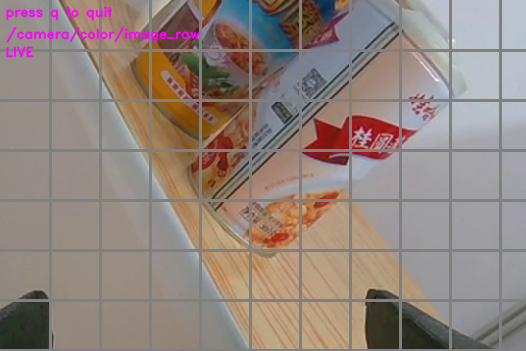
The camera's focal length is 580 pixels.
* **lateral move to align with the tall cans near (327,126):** 5.1 cm to the right.
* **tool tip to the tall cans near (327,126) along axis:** 11.3 cm.
